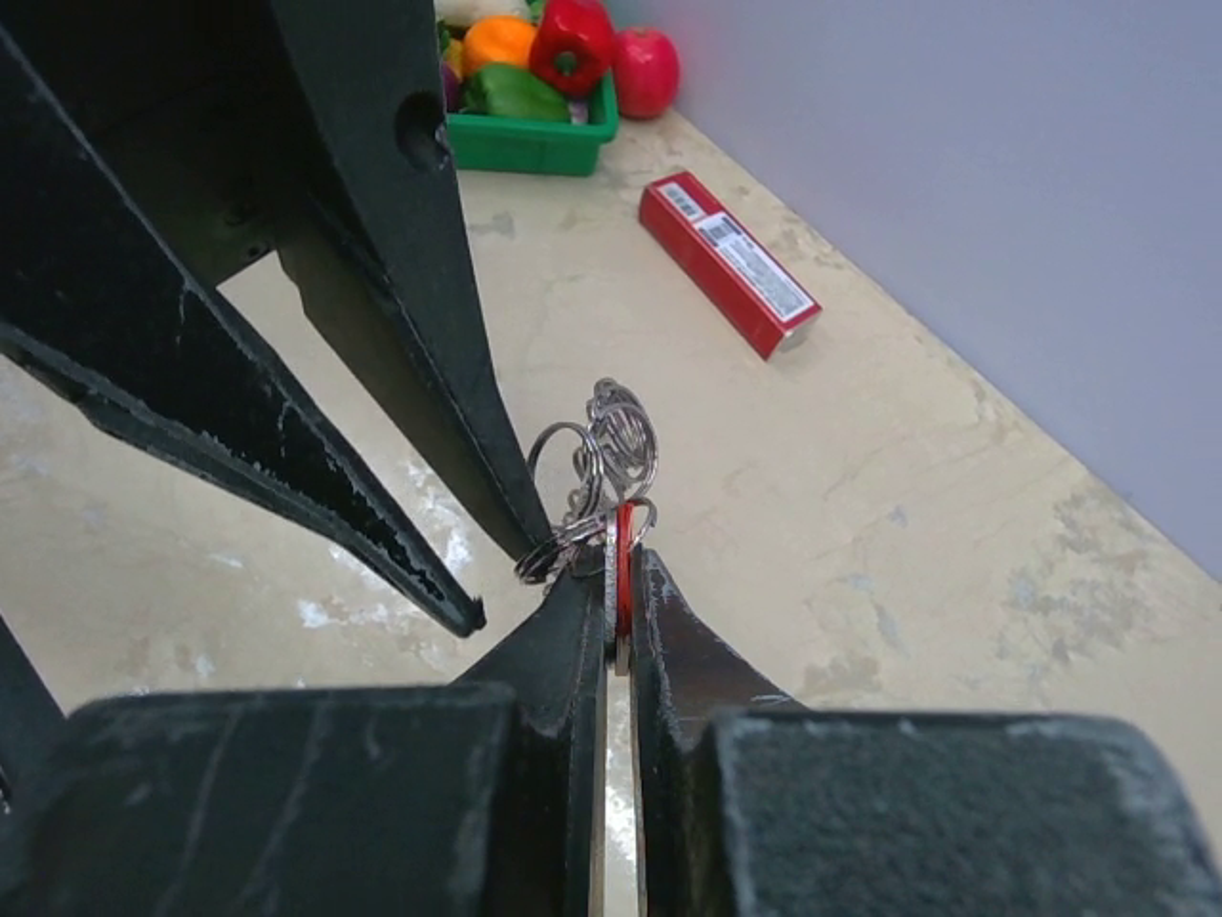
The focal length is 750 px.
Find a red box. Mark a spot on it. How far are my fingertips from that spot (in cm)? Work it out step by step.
Where the fingertips would meet: pixel (619, 560), depth ≈ 14.9 cm
Red box: pixel (766, 304), depth ≈ 61.8 cm
Forward = object depth − fingertip depth = 61.8 − 14.9 = 46.9 cm
Right of the fingertips ≈ 11.7 cm
Down from the fingertips ≈ -15.4 cm
Distance = √(forward² + right² + down²) = √(46.9² + 11.7² + (-15.4)²) = 50.7 cm
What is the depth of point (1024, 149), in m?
0.552
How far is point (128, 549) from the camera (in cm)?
48.7
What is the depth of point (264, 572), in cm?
49.5
